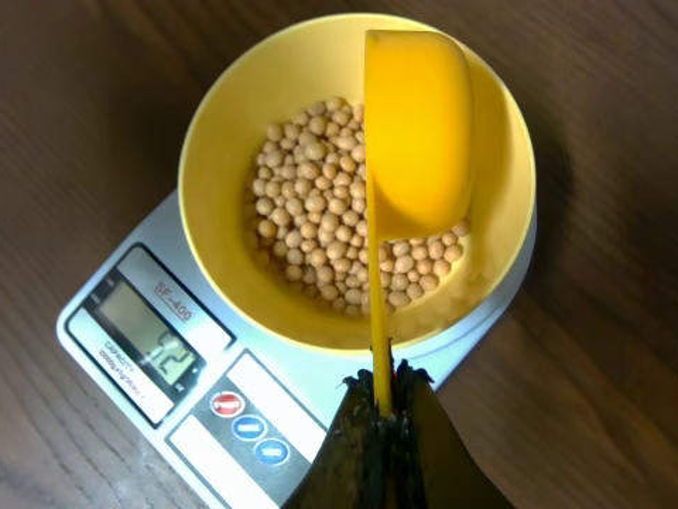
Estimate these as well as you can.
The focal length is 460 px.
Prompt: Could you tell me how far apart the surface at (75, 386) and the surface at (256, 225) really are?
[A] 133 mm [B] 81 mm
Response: [A] 133 mm

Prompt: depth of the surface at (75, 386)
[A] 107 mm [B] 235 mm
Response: [B] 235 mm

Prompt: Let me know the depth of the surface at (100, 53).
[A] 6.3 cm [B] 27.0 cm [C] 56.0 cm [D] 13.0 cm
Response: [B] 27.0 cm

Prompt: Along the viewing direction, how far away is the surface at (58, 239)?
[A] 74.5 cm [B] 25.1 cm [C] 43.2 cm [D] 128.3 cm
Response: [B] 25.1 cm

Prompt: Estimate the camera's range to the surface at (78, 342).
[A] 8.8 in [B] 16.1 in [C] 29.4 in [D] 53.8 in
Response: [A] 8.8 in

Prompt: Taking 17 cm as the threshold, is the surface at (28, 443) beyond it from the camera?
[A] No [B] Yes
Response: [B] Yes

